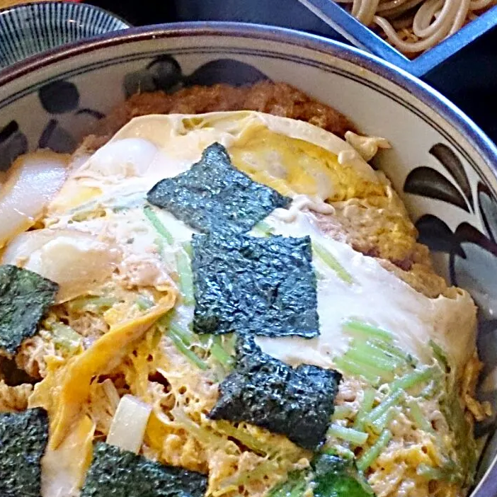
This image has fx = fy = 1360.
What's the depth to the nori strip @ [216, 195] in centimetres? Round it. Don't use digits. Answer: thirty-six centimetres
Camera-to-surface at [87, 424] range in centimetres? Round it. Don't use digits. Answer: thirty-three centimetres
depth from camera for the surface at [142, 185]
I need it in centimetres. Round it. Don't use digits. Answer: thirty-six centimetres
If you measured straight from the surface at [118, 417] to the nori strip @ [216, 195] with a ruler, what would you get in centimetres? Round it. Don't use digits. Answer: seven centimetres
So how far away from us is the surface at [239, 223] in this picture in centimetres? Round it. Don't use digits. Answer: thirty-five centimetres
